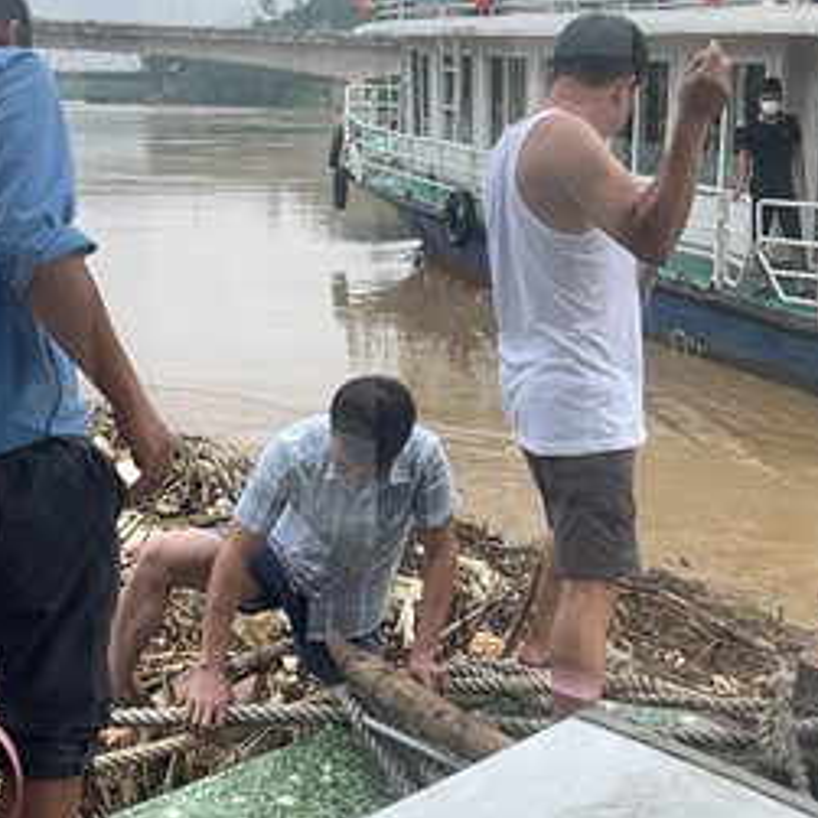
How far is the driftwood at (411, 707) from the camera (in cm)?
237.0
